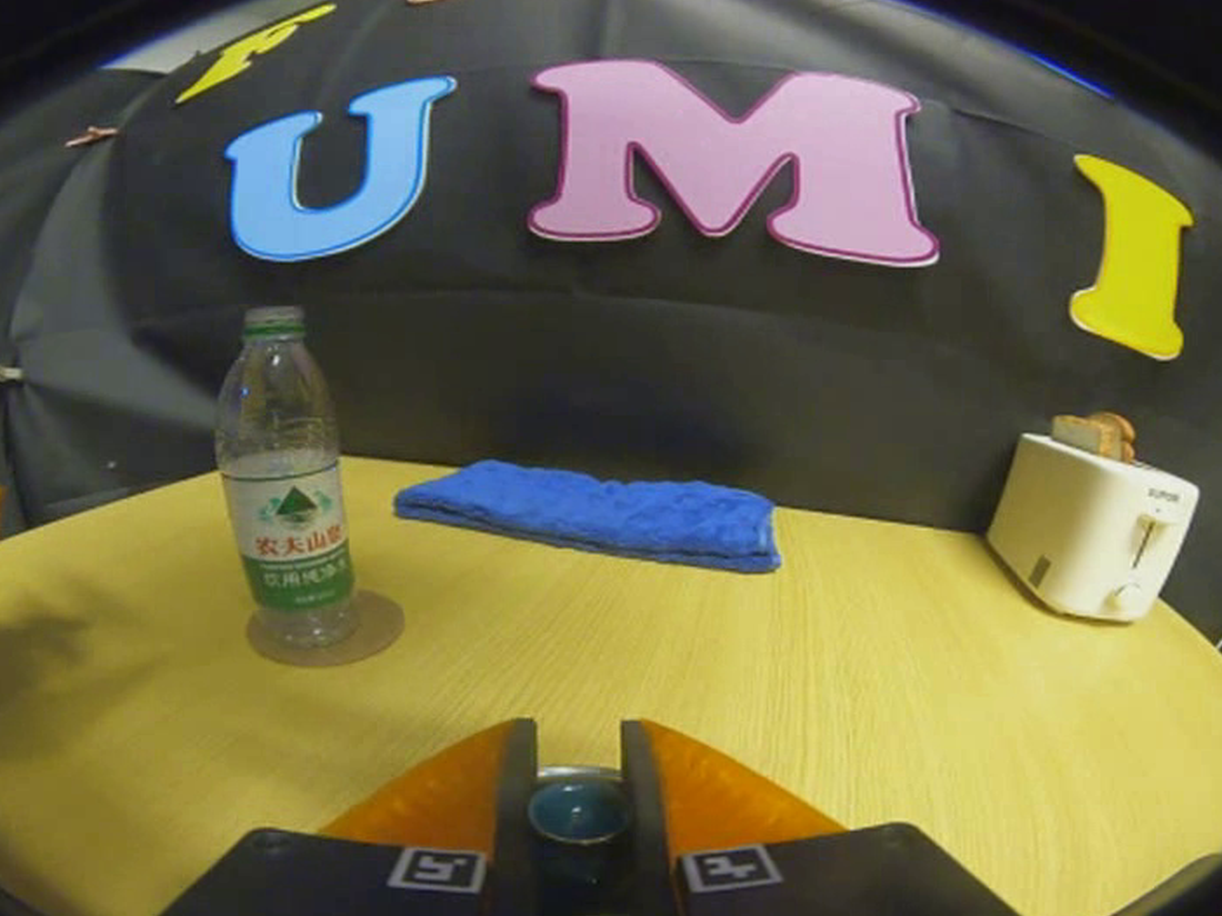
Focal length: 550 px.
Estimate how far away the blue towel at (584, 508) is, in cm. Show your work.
Physical span ~ 34.3 cm
Endpoints: (412, 486), (773, 533)
Span in the image = sqrt((773 - 412)**2 + (533 - 486)**2) = 364 px
Distance from the camera = focal length * physical span / span in the image = 550 * 34.3 / 364 = 51.8 cm
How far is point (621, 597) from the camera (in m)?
0.40
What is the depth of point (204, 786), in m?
0.18
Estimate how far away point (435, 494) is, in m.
0.52
